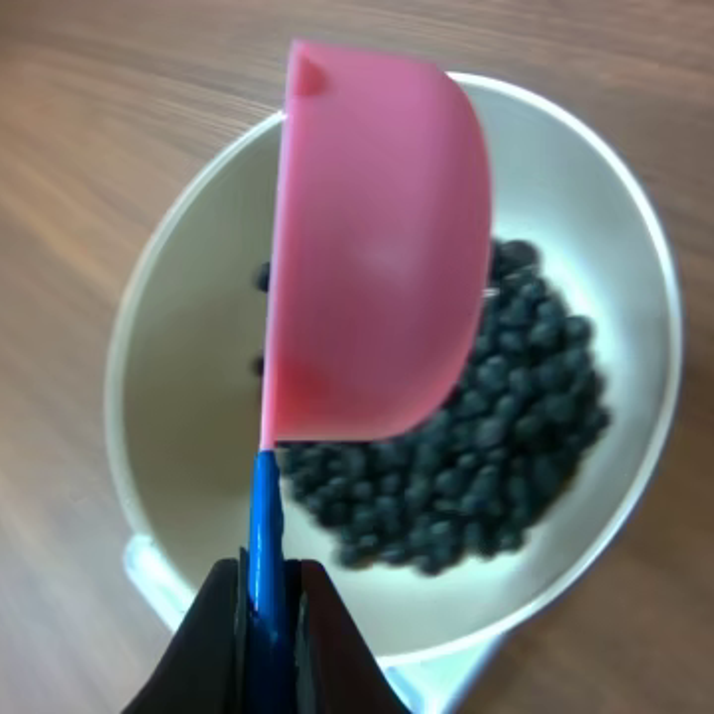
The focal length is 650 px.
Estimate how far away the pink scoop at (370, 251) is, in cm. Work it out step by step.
Physical span ≈ 3.5 cm
Endpoints: (275, 244), (487, 261)
Apparent span = √((487 − 275)² + (261 − 244)²) = 213 px
Depth = focal length × physical span / apparent span = 650 × 3.5 / 213 = 10.7 cm
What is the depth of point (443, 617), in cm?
17.0
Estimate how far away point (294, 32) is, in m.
0.364
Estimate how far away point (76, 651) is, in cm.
33.5
